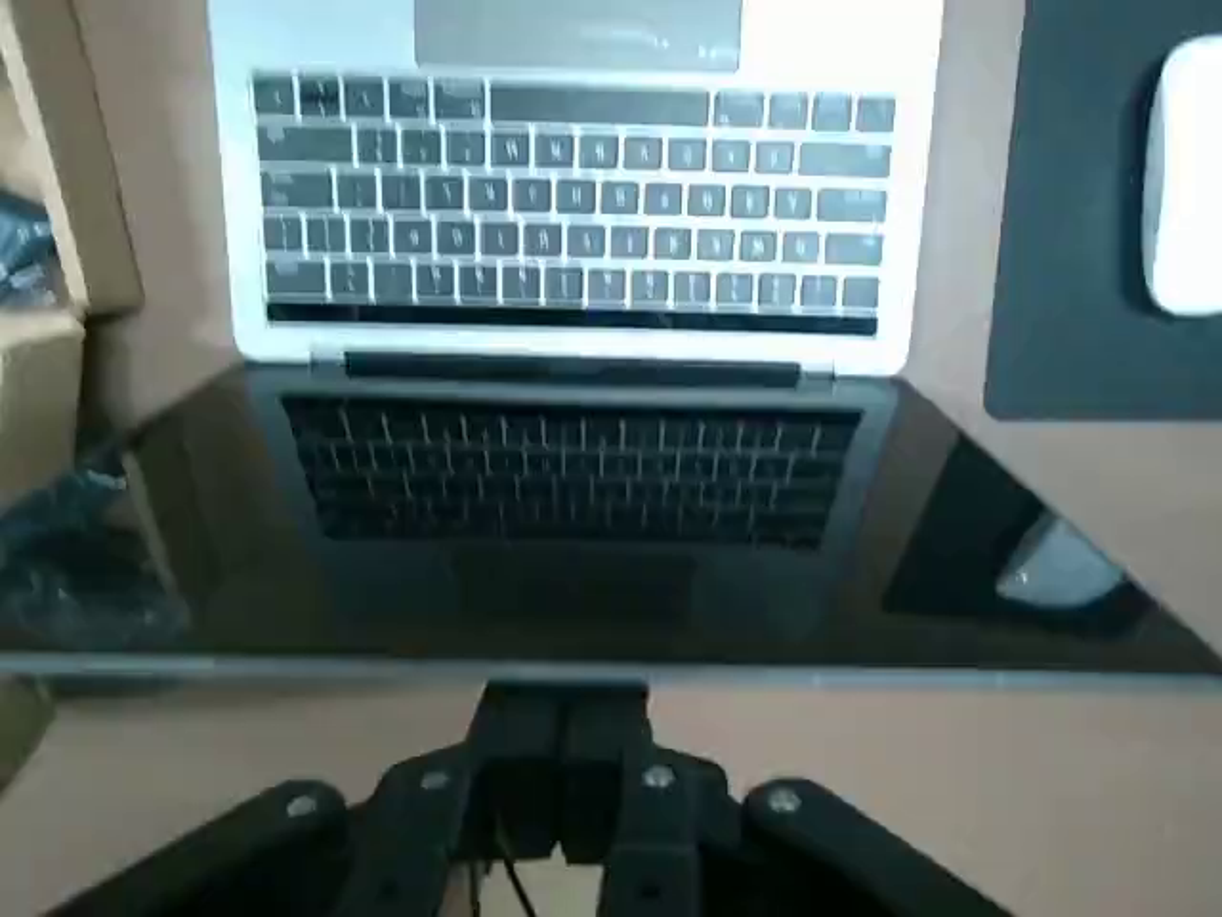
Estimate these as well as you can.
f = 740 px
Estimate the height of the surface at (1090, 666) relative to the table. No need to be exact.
~20 centimeters.

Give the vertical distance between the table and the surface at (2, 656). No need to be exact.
~21 centimeters.

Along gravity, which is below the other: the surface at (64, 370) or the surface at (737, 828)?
The surface at (64, 370).

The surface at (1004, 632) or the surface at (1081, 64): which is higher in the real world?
The surface at (1004, 632).

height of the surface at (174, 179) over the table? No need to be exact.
~0 centimeters.

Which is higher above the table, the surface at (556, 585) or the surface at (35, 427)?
The surface at (556, 585).

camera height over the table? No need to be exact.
~34 centimeters.

